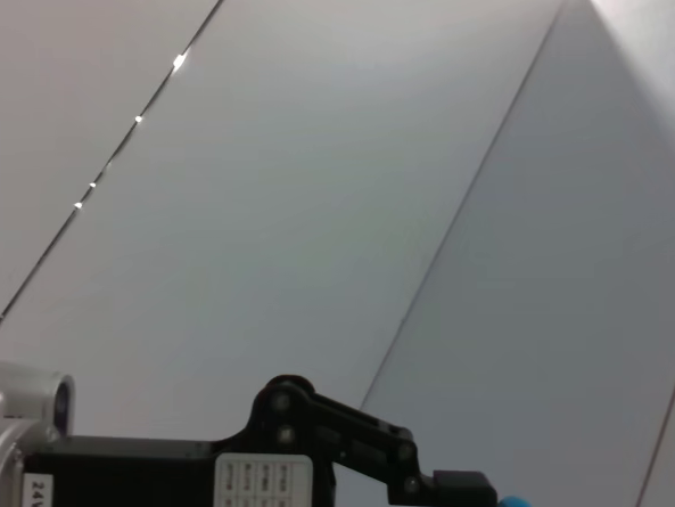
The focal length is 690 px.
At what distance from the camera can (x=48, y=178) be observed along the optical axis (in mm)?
686

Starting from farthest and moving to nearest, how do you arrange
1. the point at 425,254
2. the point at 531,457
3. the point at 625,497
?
the point at 425,254
the point at 531,457
the point at 625,497

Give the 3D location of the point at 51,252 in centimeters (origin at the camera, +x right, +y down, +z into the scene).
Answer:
(-28.3, -0.1, 69.0)

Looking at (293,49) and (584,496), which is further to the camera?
(293,49)

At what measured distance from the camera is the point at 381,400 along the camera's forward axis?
825mm

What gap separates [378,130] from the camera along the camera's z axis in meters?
0.869

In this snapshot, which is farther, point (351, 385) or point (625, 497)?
point (351, 385)

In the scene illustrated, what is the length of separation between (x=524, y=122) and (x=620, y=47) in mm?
144

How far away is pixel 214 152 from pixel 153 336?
8.39 inches

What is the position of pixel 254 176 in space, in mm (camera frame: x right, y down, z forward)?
(-96, -89, 792)

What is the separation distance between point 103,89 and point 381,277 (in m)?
0.389

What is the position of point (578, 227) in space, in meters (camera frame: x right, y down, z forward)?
(0.256, -0.028, 0.736)

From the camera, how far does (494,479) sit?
632mm

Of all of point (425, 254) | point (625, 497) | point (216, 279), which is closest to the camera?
point (625, 497)

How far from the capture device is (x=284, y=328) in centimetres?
80.2

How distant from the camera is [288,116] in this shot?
32.05 inches

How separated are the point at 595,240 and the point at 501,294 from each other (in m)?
0.118

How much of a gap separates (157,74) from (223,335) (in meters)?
0.292

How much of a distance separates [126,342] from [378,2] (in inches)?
20.13

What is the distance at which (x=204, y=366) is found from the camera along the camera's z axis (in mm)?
752

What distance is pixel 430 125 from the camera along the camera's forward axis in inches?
35.56

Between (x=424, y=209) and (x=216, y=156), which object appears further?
(x=424, y=209)

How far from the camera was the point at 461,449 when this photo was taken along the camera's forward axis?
0.681 metres
